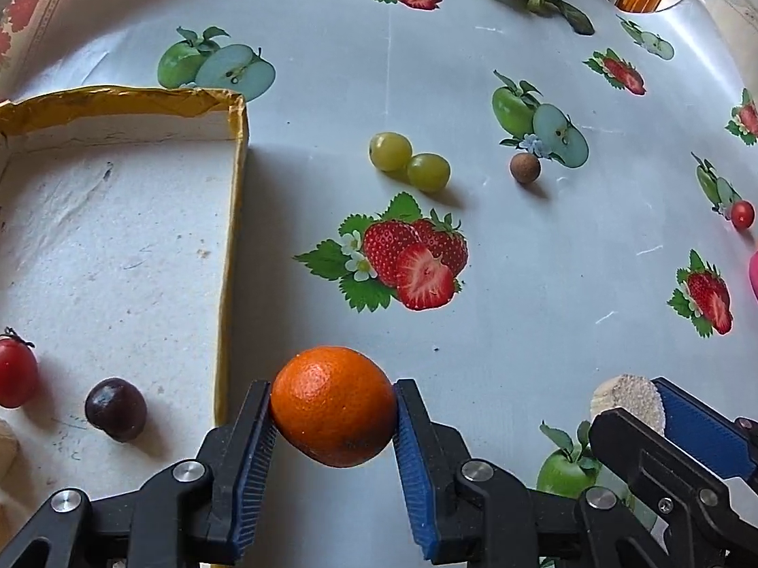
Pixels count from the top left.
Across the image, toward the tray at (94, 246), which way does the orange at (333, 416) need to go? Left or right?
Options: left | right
left
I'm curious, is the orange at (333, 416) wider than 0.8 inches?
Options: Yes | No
Yes
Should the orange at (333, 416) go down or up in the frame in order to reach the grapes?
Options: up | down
up
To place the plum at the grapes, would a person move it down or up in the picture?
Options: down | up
up
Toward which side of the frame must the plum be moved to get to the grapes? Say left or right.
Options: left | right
right
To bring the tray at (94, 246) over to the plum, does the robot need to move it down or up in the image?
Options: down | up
down
